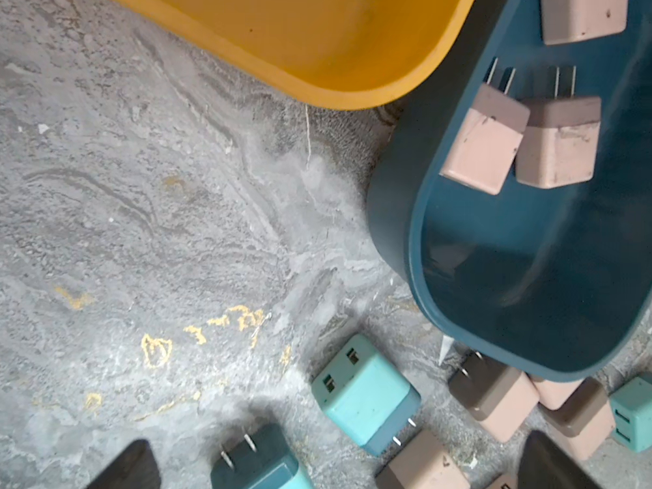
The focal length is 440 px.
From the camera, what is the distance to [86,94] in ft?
0.57

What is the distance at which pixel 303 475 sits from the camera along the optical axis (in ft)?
0.76

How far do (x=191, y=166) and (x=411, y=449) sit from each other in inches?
7.99

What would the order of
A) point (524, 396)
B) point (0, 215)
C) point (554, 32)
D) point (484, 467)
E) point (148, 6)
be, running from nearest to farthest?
point (148, 6) → point (0, 215) → point (554, 32) → point (524, 396) → point (484, 467)

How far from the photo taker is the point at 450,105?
0.16 metres

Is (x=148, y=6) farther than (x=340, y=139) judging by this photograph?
No

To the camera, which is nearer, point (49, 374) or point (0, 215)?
point (0, 215)

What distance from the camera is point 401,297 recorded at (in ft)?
0.83

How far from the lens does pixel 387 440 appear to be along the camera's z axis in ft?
0.79

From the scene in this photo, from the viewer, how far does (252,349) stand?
0.23m

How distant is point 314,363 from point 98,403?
4.09 inches

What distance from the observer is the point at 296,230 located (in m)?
0.22

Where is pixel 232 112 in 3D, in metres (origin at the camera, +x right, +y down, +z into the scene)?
(-0.042, -0.056, 0.195)

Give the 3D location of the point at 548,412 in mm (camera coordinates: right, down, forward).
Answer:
(155, 108, 311)

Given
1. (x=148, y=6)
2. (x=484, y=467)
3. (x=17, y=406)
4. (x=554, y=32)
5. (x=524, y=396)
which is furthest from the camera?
(x=484, y=467)

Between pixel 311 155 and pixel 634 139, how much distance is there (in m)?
0.20

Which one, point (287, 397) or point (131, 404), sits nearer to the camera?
point (131, 404)

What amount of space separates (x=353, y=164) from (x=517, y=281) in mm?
133

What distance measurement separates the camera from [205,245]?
0.676 feet

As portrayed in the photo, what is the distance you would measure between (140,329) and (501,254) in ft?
0.67

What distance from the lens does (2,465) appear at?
0.20 metres

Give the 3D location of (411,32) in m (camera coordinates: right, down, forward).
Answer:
(0.034, -0.079, 0.167)

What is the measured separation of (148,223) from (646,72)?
0.962 ft
